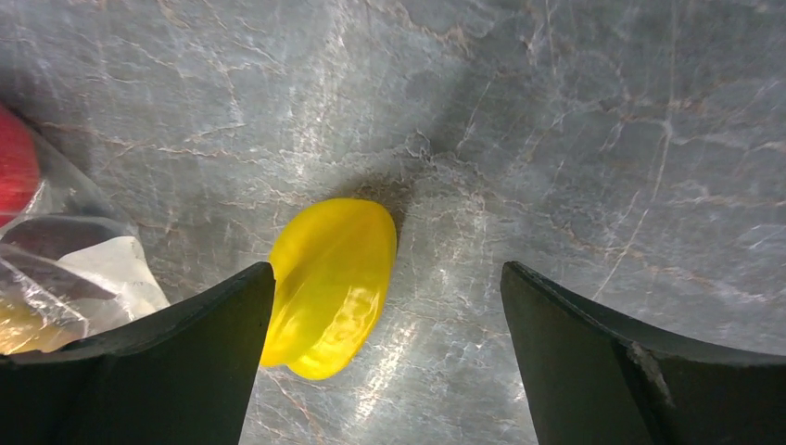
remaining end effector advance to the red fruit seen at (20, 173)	6 cm.
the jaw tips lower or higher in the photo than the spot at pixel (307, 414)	Higher.
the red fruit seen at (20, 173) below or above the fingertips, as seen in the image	Above.
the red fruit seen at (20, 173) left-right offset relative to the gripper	Left 18 cm.
